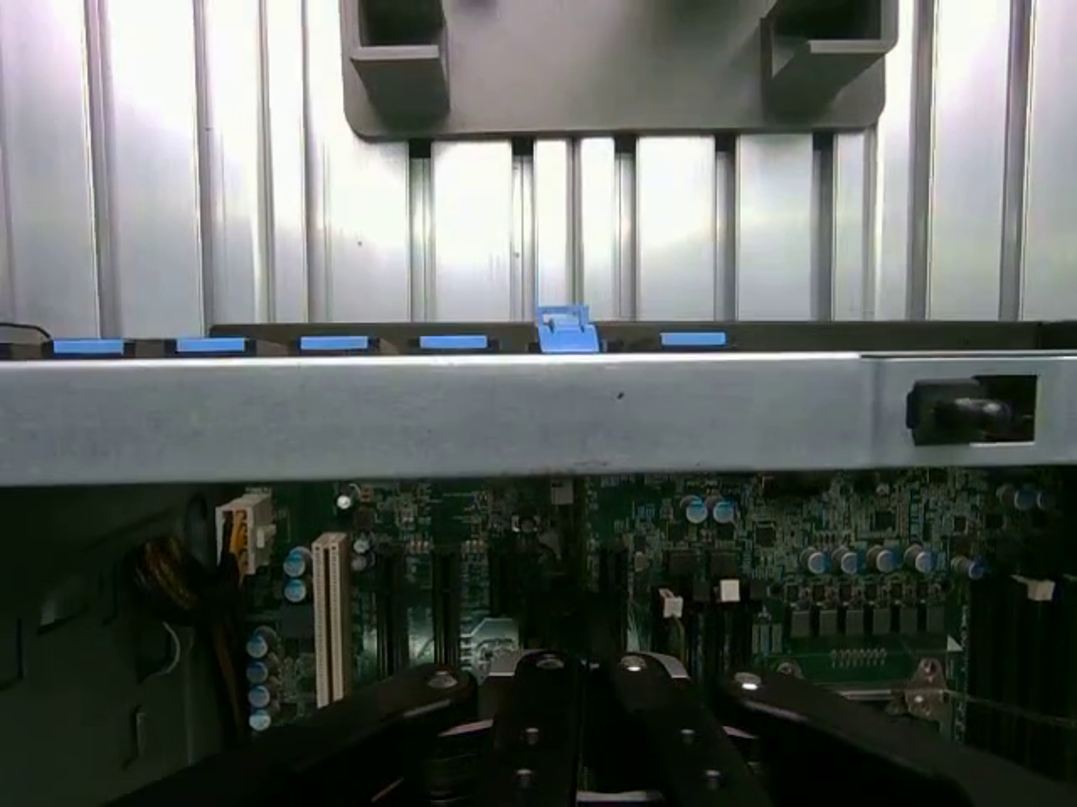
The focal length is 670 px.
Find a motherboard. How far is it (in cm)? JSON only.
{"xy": [828, 579], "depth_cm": 25.0}
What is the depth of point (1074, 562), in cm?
25.2
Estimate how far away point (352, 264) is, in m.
0.254
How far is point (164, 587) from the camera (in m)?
0.173
